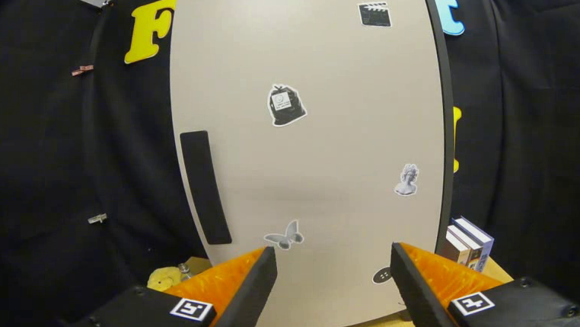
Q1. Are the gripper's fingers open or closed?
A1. The gripper is open, with a clear gap between its fingers.

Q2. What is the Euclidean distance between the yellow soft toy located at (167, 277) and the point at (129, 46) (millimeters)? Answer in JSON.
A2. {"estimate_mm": 935}

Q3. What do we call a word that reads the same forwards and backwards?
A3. A word that reads the same both ways is called a palindrome.

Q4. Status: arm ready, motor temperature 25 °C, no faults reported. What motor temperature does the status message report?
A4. 25 °C

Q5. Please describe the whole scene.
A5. A pale, smooth surface fills the middle of the view, with a black strip on its left side and several black-and-white stickers, including a butterfly and a bust. Dark fabric hangs on both sides with colourful letters on it, and there are books at the lower right and something yellow at the lower left. Two orange and black gripper fingers reach in from the bottom.

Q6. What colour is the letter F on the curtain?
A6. Yellow

